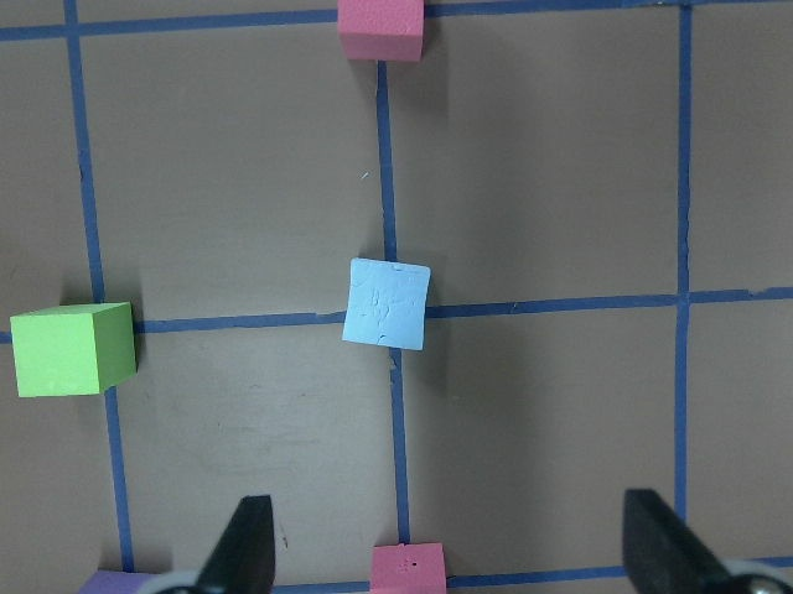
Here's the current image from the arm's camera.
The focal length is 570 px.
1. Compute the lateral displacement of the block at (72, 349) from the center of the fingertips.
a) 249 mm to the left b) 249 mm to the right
a
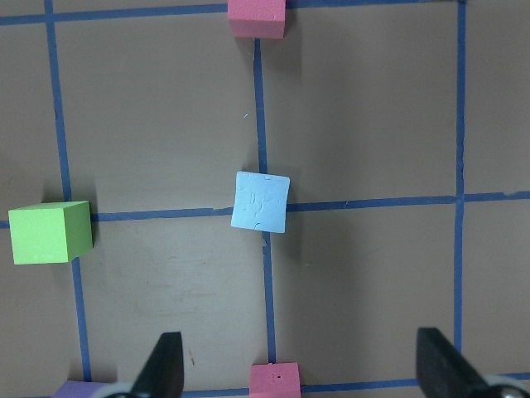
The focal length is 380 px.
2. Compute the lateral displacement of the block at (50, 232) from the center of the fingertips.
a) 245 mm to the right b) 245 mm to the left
b
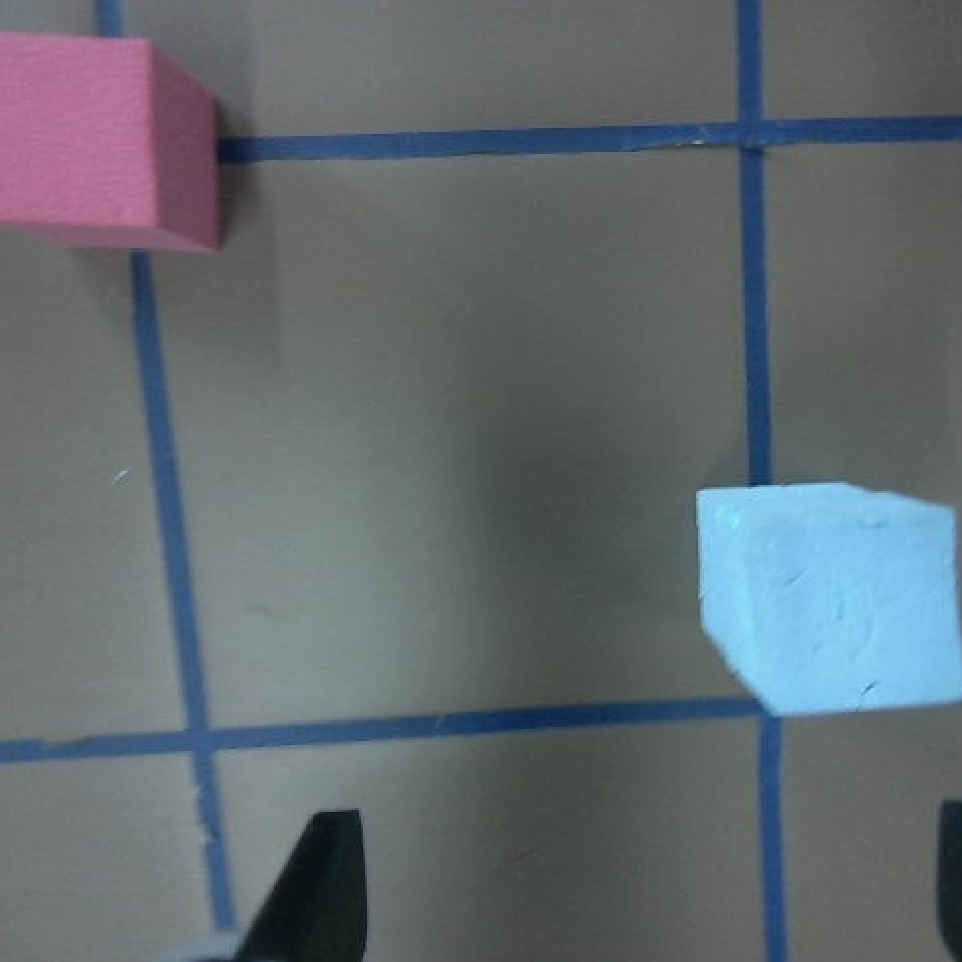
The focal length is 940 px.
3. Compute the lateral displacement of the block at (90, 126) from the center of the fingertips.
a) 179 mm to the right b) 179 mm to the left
b
